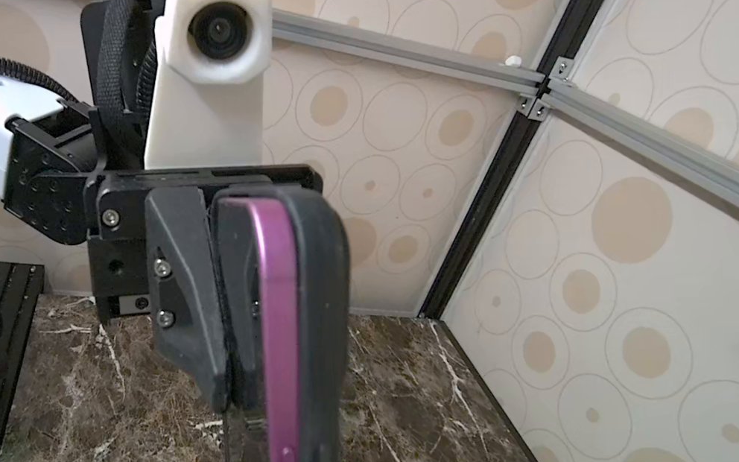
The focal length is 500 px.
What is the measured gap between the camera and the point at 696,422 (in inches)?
26.29

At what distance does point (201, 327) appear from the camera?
0.480 feet

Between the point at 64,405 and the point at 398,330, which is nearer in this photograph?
the point at 64,405

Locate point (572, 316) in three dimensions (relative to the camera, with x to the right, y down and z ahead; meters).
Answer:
(0.276, 0.117, 0.815)

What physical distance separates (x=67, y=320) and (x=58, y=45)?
0.353 m

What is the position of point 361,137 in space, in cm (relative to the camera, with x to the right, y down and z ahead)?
(-2.1, -13.7, 81.5)

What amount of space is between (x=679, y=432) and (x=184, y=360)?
2.221 ft

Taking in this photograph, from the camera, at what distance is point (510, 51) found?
2.766 feet

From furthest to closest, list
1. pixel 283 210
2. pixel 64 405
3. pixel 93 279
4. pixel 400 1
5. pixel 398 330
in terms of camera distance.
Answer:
pixel 398 330 → pixel 400 1 → pixel 64 405 → pixel 93 279 → pixel 283 210

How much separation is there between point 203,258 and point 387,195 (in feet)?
2.422

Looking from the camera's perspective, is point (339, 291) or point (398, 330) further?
point (398, 330)

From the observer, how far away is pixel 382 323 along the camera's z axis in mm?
925

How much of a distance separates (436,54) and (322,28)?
0.176 metres

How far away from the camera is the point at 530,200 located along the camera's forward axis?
35.42 inches

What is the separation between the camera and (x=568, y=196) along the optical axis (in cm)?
84.0

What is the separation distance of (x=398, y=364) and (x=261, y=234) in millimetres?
786

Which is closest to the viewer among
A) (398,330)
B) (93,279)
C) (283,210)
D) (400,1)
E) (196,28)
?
(283,210)

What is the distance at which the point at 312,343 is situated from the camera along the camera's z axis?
97 mm

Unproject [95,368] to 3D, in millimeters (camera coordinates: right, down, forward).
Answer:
(-362, 172, 597)

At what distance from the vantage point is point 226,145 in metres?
0.203

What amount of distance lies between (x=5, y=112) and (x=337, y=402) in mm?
276

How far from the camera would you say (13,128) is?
249mm

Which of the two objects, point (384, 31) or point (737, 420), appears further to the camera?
point (384, 31)
